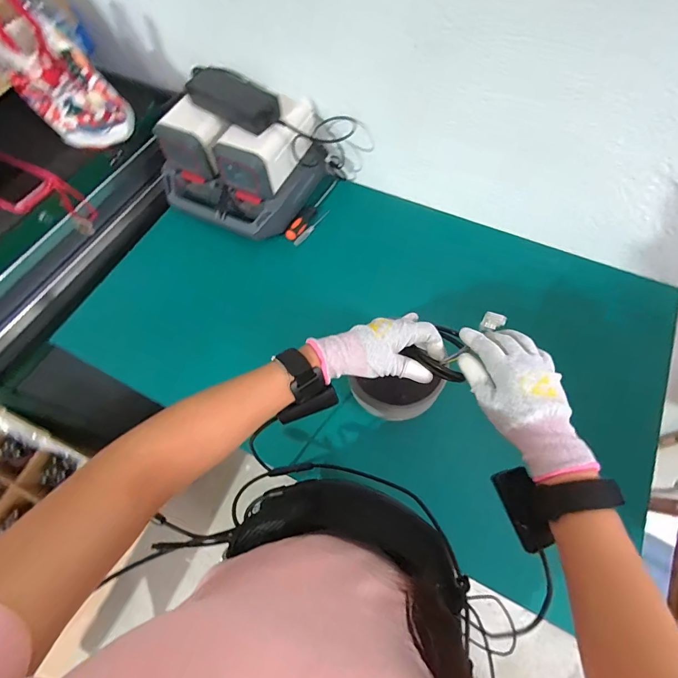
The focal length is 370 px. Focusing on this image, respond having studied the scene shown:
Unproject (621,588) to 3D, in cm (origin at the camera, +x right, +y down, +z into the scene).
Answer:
(20.5, 18.1, 26.9)

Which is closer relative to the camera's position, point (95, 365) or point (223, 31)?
point (95, 365)

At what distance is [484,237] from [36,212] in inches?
34.75

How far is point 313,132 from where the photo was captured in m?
0.727

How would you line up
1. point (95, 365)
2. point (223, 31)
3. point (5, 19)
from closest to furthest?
point (5, 19) < point (95, 365) < point (223, 31)

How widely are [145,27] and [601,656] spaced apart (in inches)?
45.60

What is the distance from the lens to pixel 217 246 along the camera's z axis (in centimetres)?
95.1

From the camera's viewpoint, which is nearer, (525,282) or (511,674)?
(525,282)

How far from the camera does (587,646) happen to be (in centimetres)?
26.6

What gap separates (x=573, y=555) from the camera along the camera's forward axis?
294 millimetres

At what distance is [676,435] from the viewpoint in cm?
97.0

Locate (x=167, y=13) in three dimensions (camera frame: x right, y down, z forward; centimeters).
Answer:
(-38.0, -72.1, 82.1)

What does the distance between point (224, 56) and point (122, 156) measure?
1.494 feet

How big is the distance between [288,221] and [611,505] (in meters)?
0.674

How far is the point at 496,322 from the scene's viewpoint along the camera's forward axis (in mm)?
399

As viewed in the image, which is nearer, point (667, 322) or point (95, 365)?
point (667, 322)

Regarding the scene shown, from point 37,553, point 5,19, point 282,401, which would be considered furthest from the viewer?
point 5,19

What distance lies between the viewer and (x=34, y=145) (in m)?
0.701

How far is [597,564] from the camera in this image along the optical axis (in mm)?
282

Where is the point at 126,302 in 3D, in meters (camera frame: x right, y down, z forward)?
(-0.473, -0.082, 0.825)

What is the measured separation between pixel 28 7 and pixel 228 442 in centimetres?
82.4

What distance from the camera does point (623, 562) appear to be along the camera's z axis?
0.906 ft

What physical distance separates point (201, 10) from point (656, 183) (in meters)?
1.034
